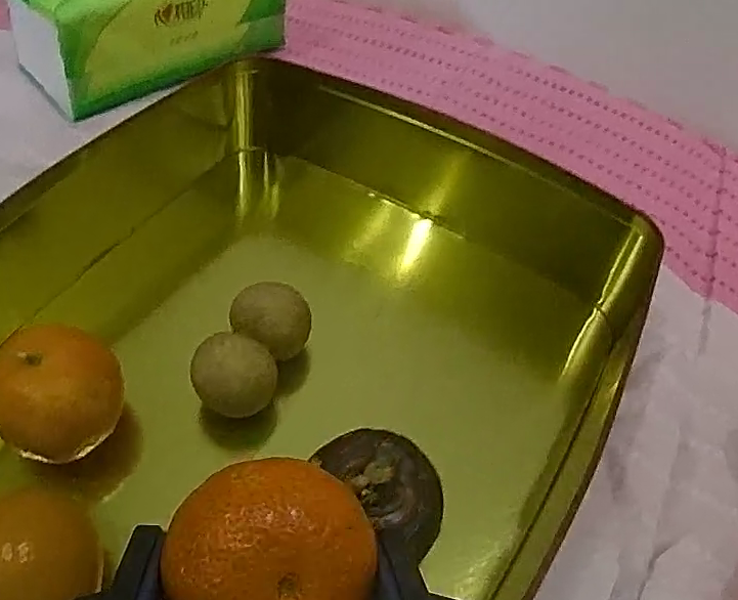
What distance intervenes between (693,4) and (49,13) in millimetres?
342

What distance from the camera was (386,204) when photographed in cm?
25.7

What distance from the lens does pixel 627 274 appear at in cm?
20.8

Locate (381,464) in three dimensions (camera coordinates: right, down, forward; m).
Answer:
(0.003, 0.039, 0.147)

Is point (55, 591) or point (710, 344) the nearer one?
point (55, 591)

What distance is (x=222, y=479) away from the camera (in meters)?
0.107

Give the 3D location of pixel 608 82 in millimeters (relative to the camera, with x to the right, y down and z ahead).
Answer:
(153, -138, 362)

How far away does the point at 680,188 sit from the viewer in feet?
1.000

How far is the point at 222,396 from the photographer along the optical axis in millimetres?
172

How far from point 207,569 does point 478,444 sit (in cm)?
11.3

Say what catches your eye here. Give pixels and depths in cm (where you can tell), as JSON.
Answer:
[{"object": "dark brown fruit", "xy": [407, 486], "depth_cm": 14.9}, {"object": "green tissue pack", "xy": [152, 15], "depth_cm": 27.8}, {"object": "mandarin", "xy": [269, 558], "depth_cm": 9.4}, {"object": "gold tin tray", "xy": [612, 343]}]

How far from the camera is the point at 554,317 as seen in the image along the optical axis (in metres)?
0.227

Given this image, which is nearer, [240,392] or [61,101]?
[240,392]

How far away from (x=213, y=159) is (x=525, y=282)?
13.5cm

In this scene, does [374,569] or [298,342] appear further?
[298,342]

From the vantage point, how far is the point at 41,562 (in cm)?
11.9

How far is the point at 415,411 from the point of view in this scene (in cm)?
19.5

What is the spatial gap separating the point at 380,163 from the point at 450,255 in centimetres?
4.6
